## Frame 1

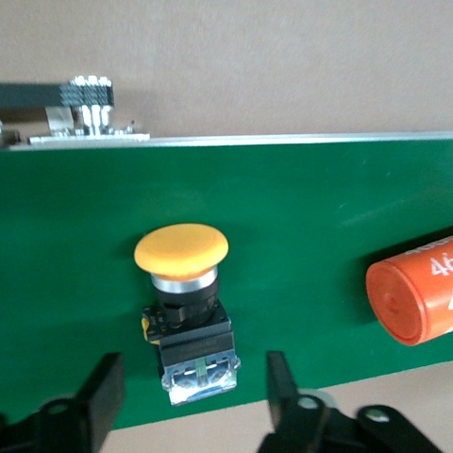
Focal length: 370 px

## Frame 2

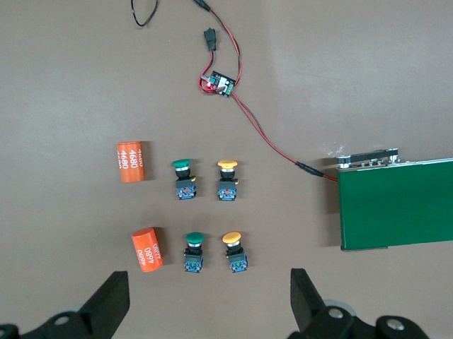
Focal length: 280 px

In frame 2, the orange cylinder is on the left.
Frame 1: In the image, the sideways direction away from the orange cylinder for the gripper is left.
